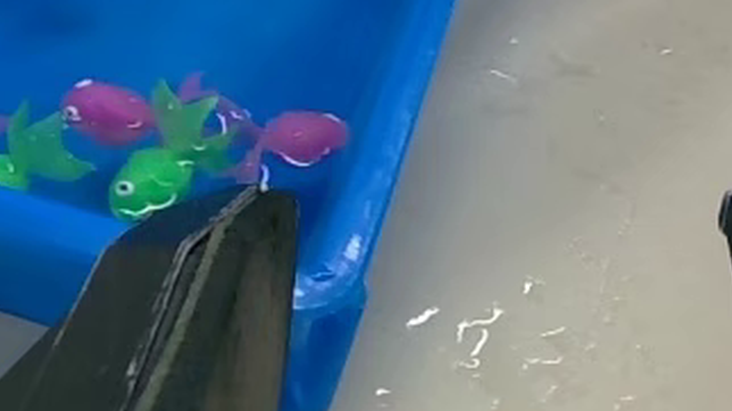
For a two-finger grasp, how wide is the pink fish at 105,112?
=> about 15 millimeters
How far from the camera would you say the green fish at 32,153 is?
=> about 227 millimeters
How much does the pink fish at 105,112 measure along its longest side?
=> about 23 millimeters
